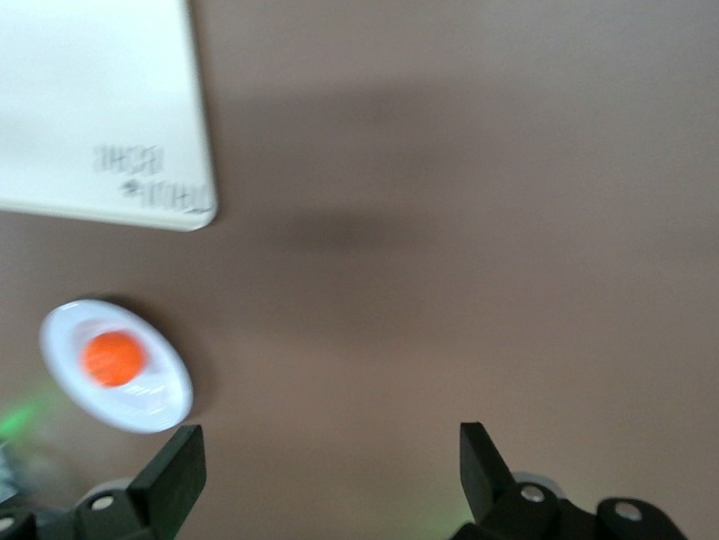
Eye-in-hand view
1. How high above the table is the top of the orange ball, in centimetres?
6.1 centimetres
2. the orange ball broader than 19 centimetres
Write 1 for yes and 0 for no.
0
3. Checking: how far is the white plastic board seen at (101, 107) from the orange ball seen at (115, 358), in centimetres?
30.3 centimetres
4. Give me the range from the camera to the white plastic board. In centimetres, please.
44.9 centimetres
